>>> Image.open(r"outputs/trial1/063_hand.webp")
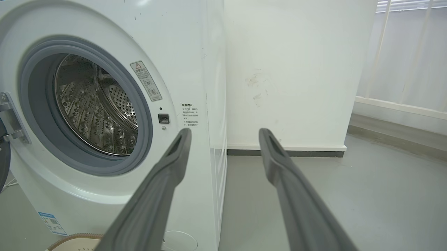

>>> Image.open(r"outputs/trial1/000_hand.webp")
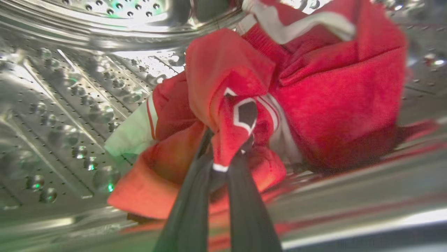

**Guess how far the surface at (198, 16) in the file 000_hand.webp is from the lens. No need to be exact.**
around 29 cm

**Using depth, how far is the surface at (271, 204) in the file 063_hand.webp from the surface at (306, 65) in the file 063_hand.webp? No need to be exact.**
around 68 cm

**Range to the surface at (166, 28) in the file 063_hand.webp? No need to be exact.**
around 28 cm

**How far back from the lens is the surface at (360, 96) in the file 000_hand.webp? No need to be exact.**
around 13 cm

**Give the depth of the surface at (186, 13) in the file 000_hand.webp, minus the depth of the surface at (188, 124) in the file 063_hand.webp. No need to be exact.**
-7 cm

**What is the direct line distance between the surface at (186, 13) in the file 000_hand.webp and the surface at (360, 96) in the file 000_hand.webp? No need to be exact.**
around 27 cm

